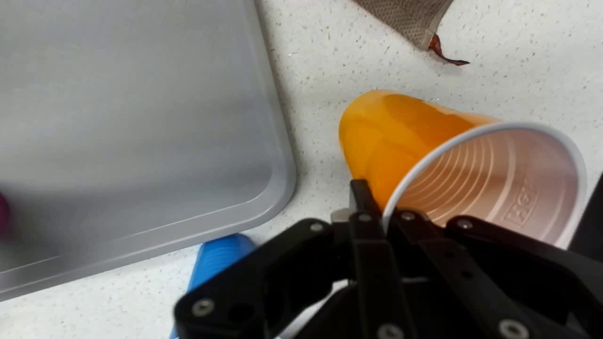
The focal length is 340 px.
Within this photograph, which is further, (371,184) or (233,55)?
(233,55)

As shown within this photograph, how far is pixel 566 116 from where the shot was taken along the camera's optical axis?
0.357 m

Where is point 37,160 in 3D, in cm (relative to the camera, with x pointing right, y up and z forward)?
(-20.9, 0.4, 26.9)

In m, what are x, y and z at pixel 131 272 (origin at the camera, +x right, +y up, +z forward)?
(-0.173, -0.107, 0.343)

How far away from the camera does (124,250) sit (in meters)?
0.313

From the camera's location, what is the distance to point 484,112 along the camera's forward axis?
33.5 cm

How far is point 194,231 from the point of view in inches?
12.53

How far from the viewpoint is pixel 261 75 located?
263 millimetres

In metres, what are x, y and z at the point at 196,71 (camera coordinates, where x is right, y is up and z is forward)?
(-0.083, 0.072, 0.262)

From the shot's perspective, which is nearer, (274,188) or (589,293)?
(589,293)

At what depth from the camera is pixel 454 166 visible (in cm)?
20.4

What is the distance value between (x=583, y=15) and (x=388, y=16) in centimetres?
18.7

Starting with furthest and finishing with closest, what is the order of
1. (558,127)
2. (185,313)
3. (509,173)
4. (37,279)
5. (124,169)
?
(558,127)
(37,279)
(124,169)
(509,173)
(185,313)

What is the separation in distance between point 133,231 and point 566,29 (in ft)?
1.426

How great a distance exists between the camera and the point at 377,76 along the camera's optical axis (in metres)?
0.295

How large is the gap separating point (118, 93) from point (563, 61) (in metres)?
0.392

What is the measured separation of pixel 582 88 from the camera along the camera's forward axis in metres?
0.344

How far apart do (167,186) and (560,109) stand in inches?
15.43

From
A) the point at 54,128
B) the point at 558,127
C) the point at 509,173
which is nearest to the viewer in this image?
the point at 509,173

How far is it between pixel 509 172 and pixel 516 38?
19.1cm

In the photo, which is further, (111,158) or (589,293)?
(111,158)

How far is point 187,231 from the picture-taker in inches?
12.53

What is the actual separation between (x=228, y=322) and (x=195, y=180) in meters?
0.241
